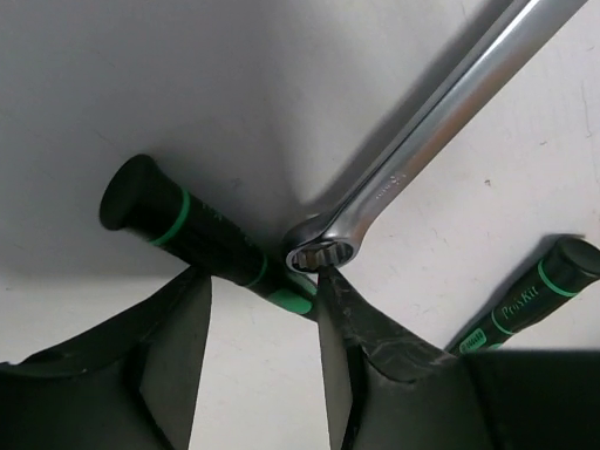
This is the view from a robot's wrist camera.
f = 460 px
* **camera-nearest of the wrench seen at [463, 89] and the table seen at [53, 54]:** table
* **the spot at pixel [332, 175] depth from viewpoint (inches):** 5
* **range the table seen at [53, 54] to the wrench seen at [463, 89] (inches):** 3
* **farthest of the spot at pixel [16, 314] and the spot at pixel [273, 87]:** spot at pixel [16, 314]
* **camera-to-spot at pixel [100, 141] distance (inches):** 4
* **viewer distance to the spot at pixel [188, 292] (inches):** 5
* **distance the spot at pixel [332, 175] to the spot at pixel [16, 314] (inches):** 5
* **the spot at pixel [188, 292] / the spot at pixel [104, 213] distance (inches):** 1
